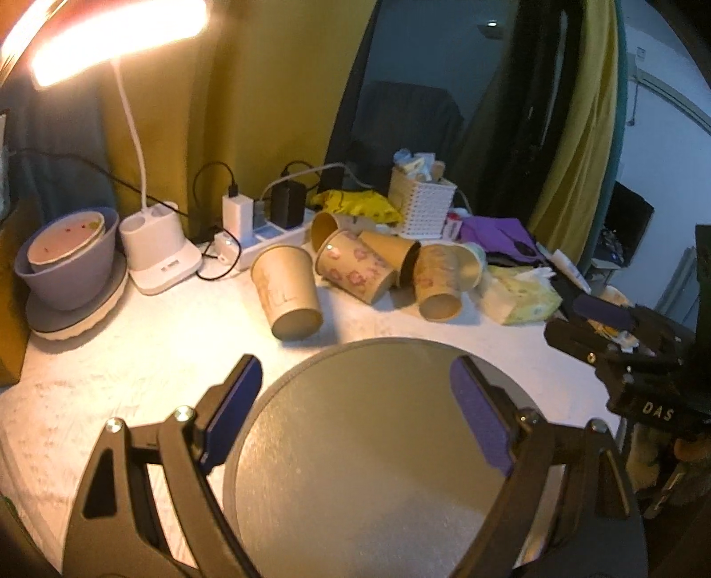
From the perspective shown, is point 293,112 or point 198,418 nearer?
point 198,418

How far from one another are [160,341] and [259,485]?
175 millimetres

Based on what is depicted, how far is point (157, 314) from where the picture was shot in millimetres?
251

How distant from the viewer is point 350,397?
22.8cm

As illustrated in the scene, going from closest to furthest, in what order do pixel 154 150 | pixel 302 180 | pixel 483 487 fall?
1. pixel 483 487
2. pixel 154 150
3. pixel 302 180

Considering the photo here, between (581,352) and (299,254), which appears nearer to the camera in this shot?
(581,352)

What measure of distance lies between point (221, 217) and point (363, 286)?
0.755ft

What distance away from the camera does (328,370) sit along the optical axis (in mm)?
248

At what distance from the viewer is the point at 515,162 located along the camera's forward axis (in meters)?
0.866

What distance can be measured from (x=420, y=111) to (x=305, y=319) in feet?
2.083

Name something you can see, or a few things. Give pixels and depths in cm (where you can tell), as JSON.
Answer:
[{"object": "lit desk lamp", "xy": [156, 254], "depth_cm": 28.8}, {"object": "plain tan cup", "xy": [287, 291], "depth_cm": 24.8}, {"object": "power strip", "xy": [262, 231], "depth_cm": 38.1}, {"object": "purple bowl", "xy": [67, 262]}, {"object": "flower-print cup", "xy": [356, 267], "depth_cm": 31.4}, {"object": "round grey tray", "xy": [378, 445], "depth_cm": 19.4}]

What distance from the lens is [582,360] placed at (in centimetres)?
11.2

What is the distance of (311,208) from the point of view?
47.8 centimetres

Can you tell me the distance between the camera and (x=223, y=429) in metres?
0.077

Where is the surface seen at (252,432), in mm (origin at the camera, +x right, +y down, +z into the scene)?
(-81, 114, 183)

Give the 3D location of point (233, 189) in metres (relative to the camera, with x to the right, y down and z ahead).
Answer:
(-0.162, -0.133, 0.324)

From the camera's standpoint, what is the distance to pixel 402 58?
1.531ft

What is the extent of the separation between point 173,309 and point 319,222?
24.0 cm
